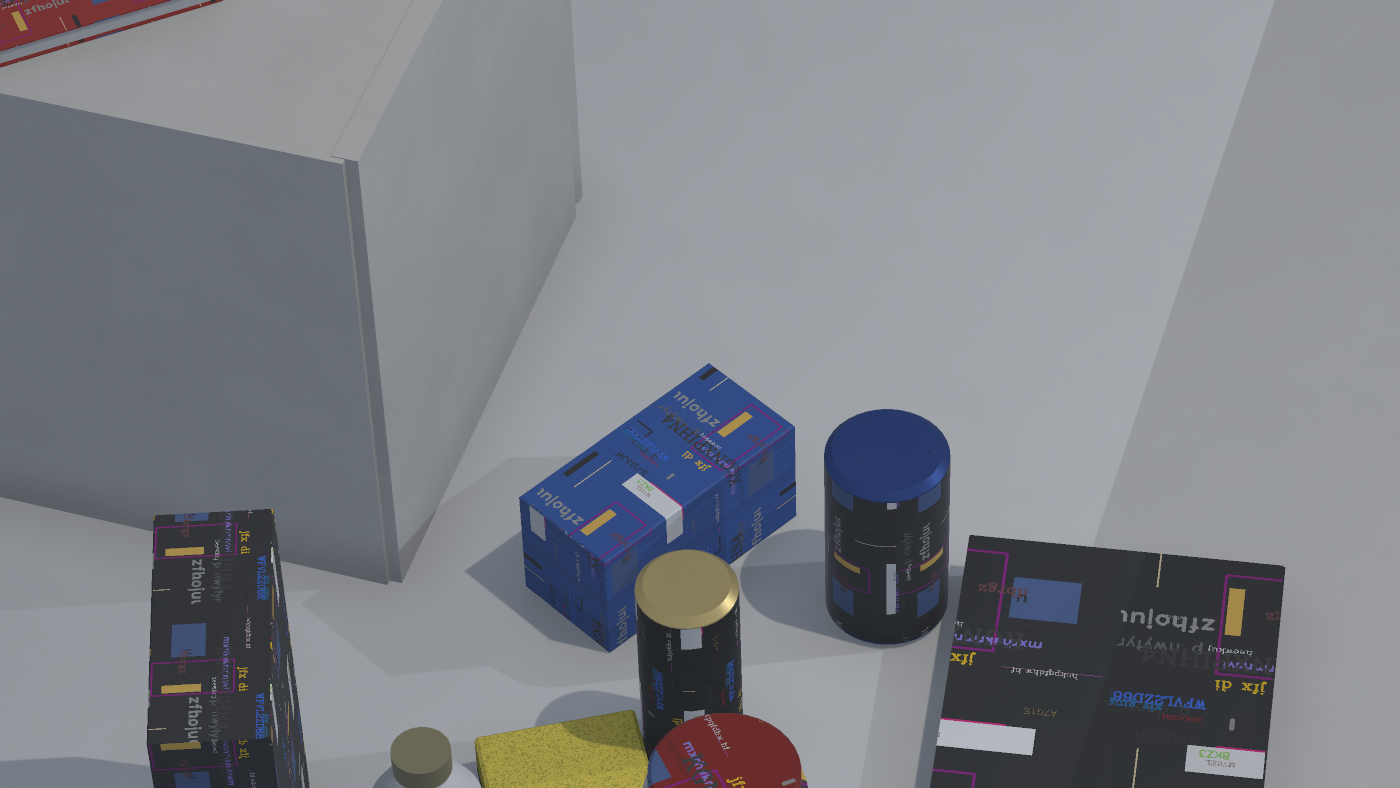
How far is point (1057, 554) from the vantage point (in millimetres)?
2652

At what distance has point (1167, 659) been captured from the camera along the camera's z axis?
2.60 metres

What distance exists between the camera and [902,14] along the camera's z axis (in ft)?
9.82

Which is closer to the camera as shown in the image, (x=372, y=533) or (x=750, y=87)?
(x=372, y=533)

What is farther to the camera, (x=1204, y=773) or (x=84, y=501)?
(x=84, y=501)

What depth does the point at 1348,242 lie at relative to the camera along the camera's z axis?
2851 mm

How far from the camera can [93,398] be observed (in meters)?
2.65

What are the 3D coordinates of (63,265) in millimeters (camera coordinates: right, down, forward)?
(-332, -67, 2581)

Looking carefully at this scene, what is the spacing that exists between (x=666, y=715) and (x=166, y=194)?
0.37 m

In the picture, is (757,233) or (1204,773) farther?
(757,233)

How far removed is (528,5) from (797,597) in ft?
1.16

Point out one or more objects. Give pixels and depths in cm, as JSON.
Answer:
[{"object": "box", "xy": [657, 500], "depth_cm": 262.8}]

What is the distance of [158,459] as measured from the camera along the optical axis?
267.3cm

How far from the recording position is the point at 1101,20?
2986 mm

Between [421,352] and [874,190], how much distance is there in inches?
14.60

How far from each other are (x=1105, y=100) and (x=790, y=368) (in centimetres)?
28.7

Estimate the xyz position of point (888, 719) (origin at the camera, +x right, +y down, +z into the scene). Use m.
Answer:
(0.100, 0.172, 2.615)

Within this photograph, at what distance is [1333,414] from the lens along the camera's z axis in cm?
275.8
